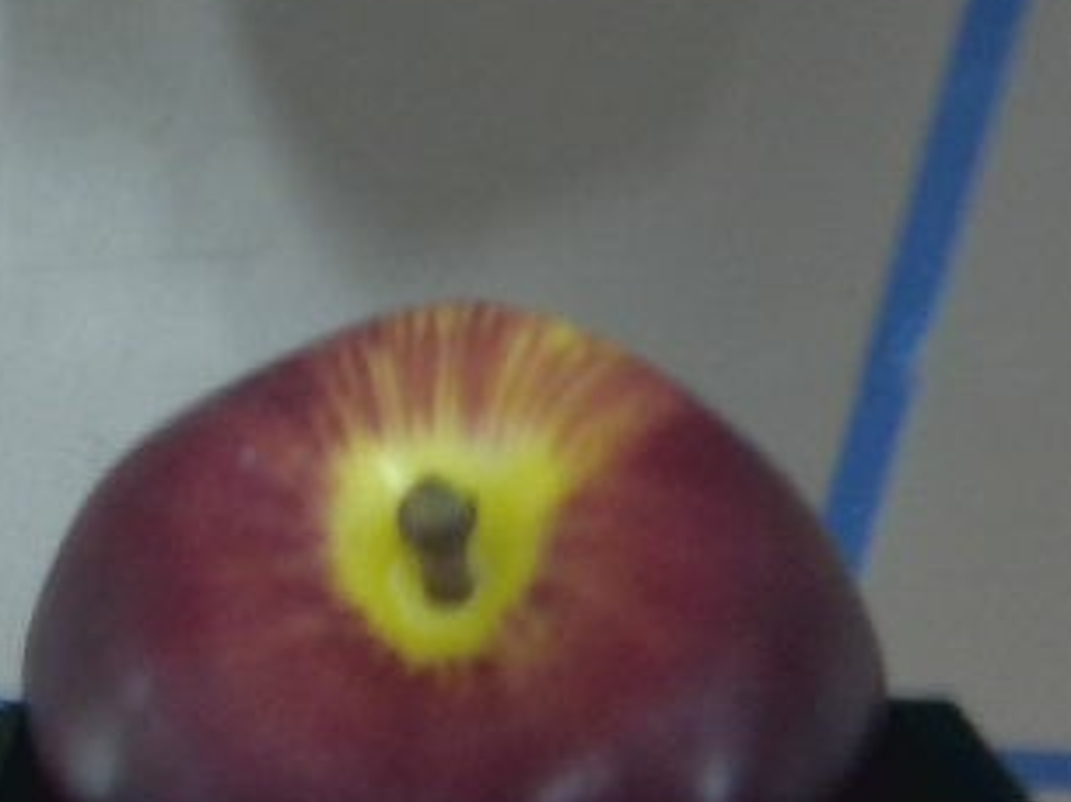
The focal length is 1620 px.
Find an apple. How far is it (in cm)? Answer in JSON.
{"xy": [456, 688], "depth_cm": 12.7}
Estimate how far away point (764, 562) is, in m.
0.14
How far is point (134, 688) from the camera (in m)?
0.13
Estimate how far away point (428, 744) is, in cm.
12.5
